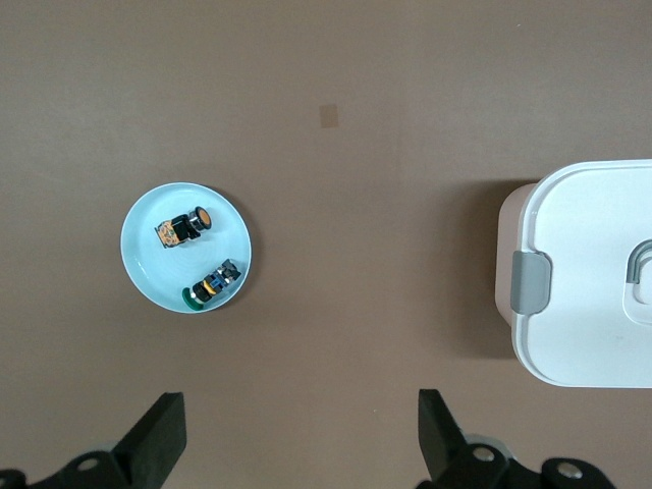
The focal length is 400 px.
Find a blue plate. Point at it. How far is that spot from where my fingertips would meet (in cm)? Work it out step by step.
Where the fingertips would meet: at (304, 398), depth ≈ 16.4 cm
Blue plate: at (161, 270), depth ≈ 57.2 cm
Forward = object depth − fingertip depth = 57.2 − 16.4 = 40.8 cm
Right of the fingertips ≈ -23.3 cm
Down from the fingertips ≈ -3.1 cm
Distance = √(forward² + right² + down²) = √(40.8² + (-23.3)² + (-3.1)²) = 47.1 cm
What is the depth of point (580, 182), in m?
0.376
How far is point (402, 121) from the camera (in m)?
0.522
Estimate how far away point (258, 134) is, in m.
0.534
